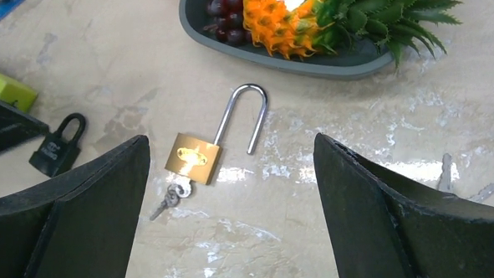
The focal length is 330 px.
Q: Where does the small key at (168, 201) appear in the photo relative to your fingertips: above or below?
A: Below.
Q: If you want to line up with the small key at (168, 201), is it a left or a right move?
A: Left.
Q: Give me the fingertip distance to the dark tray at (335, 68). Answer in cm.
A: 18.3cm.
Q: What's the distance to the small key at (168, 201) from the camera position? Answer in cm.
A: 37.9cm.
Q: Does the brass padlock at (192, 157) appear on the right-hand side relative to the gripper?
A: Nope.
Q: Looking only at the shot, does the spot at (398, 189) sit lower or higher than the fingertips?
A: Lower.
